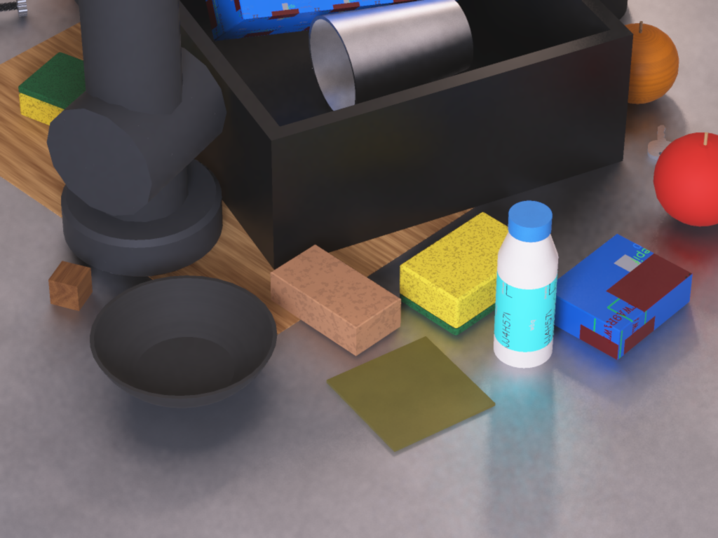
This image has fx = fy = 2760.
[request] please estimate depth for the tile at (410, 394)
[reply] 1.94 metres
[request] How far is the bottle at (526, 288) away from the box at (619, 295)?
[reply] 0.10 metres
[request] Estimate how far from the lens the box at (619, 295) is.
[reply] 1.98 metres
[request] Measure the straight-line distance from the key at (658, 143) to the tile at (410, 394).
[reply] 0.35 metres
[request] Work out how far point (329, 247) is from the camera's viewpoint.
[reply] 2.06 metres
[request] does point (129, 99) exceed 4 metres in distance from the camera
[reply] Nope
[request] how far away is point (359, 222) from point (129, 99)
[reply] 0.21 metres
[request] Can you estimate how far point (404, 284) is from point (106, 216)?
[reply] 0.23 metres
